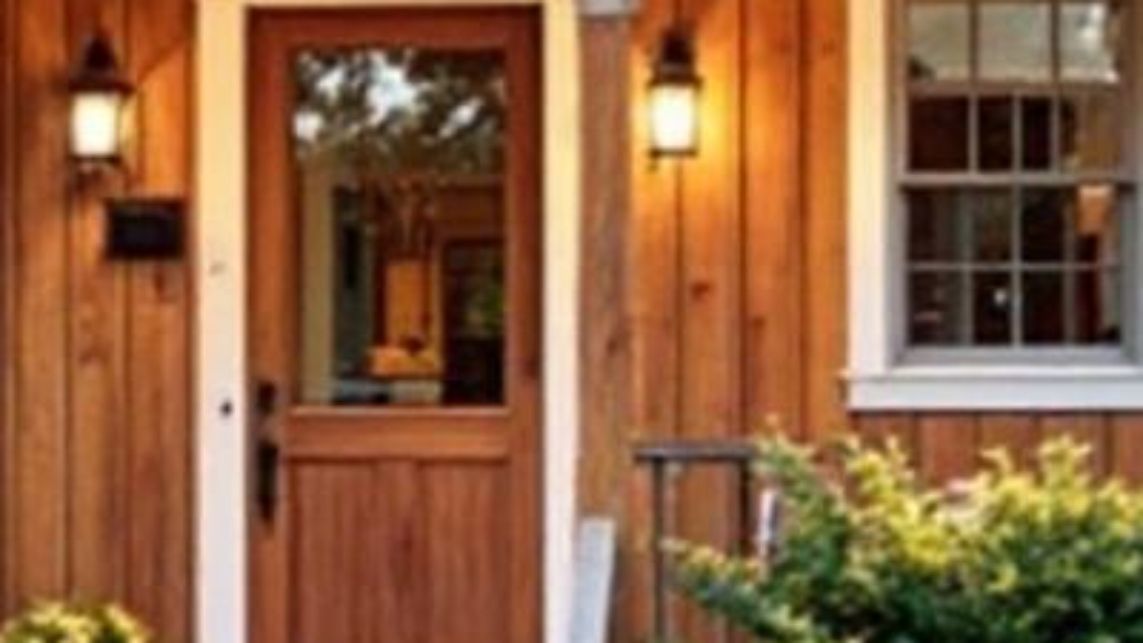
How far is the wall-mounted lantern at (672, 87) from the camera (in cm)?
988.3
